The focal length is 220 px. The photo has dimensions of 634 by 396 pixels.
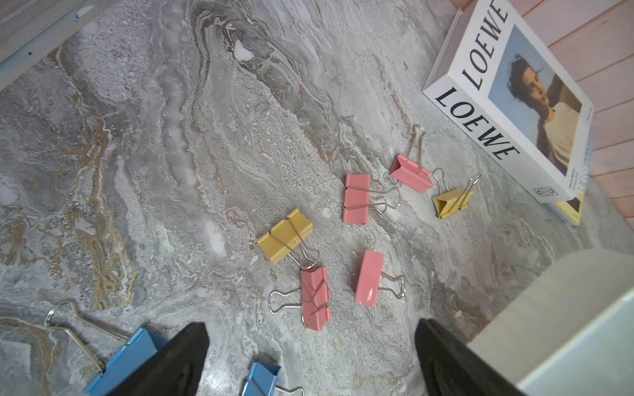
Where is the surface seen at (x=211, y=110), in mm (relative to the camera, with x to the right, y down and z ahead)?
(-95, -83, 213)

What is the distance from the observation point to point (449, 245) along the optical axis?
28.9cm

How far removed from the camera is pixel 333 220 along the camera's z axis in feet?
0.792

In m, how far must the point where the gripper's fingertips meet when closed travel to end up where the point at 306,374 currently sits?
0.159

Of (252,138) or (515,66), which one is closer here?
(252,138)

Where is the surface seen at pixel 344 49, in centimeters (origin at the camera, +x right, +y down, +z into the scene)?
(4.1, -17.3, 26.9)

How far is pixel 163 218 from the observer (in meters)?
0.190

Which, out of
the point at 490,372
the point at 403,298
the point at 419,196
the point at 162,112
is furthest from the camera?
the point at 419,196

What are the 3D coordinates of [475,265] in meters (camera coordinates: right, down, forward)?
(0.220, 0.080, 0.299)

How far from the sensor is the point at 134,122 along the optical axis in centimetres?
19.1

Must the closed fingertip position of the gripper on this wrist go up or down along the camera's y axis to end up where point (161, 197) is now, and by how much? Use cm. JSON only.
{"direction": "up", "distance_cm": 5.5}

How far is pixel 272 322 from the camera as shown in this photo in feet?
0.689

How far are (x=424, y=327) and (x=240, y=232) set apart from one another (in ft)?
0.544

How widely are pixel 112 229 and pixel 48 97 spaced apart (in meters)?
0.109

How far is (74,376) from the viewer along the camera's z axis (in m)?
0.162

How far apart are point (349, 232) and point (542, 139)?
30.8 cm

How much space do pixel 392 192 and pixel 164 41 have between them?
0.275 m

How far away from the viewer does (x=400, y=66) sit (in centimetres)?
29.4

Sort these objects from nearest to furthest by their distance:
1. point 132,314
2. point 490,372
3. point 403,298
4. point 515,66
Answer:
point 490,372 < point 132,314 < point 403,298 < point 515,66

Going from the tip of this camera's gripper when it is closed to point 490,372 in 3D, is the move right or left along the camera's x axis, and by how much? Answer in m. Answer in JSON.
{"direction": "right", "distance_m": 0.051}

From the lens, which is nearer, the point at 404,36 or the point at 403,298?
the point at 403,298

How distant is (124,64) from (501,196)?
478 millimetres

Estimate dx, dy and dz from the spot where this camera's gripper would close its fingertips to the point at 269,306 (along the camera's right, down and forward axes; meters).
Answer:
(-0.039, 0.041, 0.115)

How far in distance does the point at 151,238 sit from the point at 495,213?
42.5cm

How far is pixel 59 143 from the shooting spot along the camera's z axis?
174mm

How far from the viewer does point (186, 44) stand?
212mm

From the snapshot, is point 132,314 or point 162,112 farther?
point 162,112
